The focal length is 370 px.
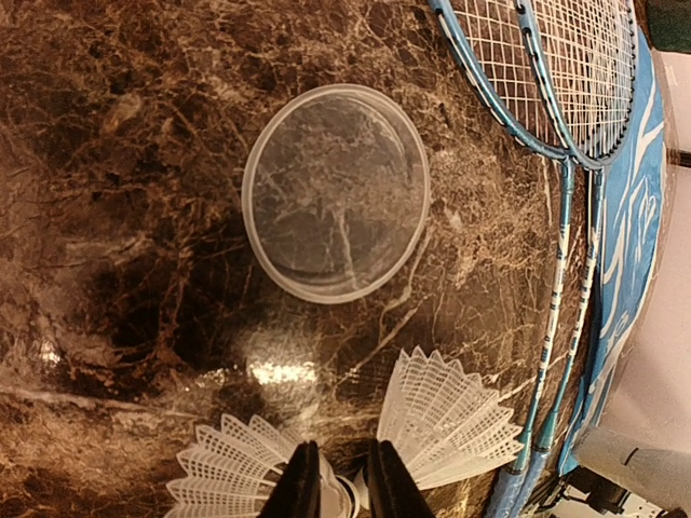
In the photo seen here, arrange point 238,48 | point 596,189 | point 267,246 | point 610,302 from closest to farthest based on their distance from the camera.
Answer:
point 238,48
point 267,246
point 596,189
point 610,302

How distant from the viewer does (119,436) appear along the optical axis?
0.308 feet

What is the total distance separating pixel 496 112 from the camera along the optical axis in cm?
13.6

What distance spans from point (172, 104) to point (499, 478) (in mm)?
364

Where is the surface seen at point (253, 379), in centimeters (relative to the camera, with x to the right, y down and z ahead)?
(-2.8, 3.9, 11.6)

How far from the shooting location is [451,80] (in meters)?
0.129

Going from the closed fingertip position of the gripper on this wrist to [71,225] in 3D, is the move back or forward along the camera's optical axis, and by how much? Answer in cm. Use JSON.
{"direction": "back", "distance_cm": 1.7}

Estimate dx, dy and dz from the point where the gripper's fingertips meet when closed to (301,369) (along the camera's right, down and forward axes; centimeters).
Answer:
(-1.5, -1.6, 3.4)

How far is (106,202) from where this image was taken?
3.12 inches

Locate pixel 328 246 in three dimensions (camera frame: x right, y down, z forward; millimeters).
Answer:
(-2, -5, 119)

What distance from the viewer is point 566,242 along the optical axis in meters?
0.190

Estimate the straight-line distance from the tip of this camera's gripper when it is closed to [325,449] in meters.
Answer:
0.059

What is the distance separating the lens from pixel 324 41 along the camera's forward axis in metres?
0.098

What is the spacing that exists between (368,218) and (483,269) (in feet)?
0.256

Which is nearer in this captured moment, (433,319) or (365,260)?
(365,260)

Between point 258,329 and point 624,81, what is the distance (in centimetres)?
29.5

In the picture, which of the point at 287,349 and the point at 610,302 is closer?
the point at 287,349

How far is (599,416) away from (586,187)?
1.520 feet

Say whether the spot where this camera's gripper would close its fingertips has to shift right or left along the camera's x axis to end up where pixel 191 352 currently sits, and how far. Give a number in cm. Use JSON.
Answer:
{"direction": "left", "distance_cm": 4.5}

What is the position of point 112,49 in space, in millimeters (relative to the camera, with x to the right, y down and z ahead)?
(-55, -52, 69)

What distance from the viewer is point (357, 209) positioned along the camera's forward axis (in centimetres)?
12.1

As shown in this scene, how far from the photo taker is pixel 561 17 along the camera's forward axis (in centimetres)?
15.8

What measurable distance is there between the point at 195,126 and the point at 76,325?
6.2cm

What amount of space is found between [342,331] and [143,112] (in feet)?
0.316

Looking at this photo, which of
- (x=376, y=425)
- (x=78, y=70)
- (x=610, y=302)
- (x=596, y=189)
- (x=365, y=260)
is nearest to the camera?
(x=78, y=70)

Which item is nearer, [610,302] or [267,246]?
[267,246]

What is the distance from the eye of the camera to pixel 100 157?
0.248 ft
